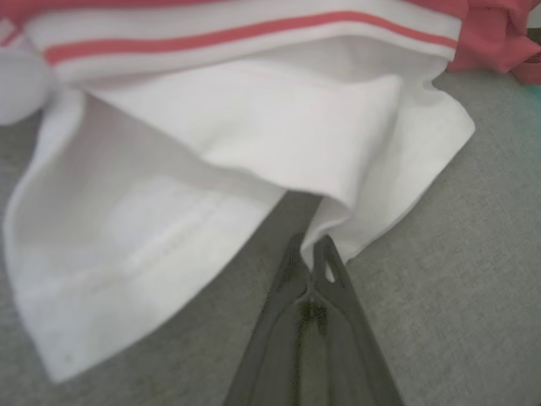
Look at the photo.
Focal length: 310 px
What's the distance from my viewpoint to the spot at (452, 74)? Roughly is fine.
About 18 cm
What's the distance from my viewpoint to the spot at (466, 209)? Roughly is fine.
About 14 cm
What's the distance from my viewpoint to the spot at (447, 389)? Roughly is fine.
About 11 cm
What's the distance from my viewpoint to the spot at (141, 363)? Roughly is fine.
About 8 cm
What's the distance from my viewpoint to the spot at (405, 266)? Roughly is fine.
About 12 cm
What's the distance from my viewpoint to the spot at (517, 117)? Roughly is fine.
About 19 cm
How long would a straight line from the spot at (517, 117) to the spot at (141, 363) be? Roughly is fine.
About 24 cm
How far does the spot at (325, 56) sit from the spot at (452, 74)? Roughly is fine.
About 12 cm
